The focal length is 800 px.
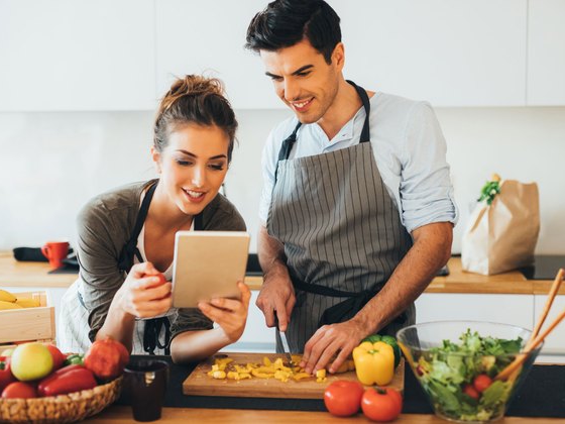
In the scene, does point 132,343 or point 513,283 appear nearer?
point 132,343

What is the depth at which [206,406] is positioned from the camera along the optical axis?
1628mm

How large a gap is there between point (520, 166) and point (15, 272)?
2.19 meters

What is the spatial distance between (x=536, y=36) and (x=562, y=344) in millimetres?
1168

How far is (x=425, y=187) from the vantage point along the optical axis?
207 centimetres

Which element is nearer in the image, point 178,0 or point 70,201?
point 178,0

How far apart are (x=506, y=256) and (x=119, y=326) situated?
5.74 ft

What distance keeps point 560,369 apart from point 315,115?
0.86m

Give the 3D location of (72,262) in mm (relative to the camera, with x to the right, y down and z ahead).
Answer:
(-872, 211, 3314)

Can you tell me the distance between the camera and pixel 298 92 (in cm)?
202

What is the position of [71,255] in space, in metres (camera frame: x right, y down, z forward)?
(-0.91, 0.19, 3.45)

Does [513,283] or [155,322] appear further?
[513,283]

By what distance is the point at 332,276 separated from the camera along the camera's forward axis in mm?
2211

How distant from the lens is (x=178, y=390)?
5.67 feet

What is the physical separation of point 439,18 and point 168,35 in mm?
1070

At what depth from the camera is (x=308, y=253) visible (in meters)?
2.20

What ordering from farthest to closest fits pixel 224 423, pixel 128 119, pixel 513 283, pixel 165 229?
pixel 128 119
pixel 513 283
pixel 165 229
pixel 224 423

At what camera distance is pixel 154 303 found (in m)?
1.72

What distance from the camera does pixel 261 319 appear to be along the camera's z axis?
3115 mm

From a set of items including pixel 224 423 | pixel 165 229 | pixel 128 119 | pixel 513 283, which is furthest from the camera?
pixel 128 119

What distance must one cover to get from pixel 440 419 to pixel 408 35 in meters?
1.90

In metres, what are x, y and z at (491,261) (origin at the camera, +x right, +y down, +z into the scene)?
(0.81, 0.19, 3.07)

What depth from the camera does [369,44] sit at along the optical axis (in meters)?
3.10
